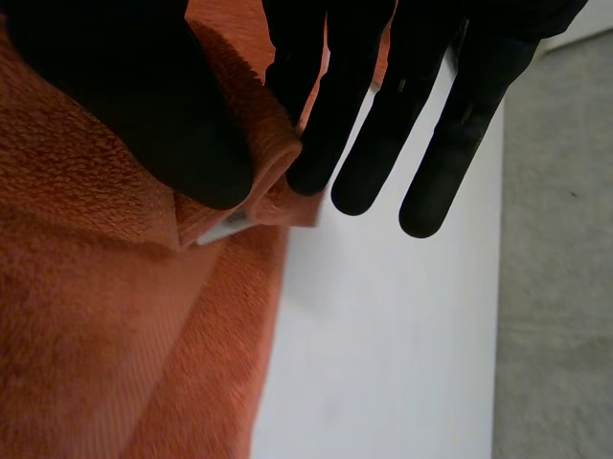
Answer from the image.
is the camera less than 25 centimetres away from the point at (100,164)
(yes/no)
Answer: yes
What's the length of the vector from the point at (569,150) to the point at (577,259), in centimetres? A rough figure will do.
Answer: About 20 centimetres.
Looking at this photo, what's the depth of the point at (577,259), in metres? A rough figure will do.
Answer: Looks like 0.51 metres.
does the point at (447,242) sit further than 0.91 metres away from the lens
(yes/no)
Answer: no
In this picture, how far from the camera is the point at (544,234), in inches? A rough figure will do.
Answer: 22 inches, roughly.
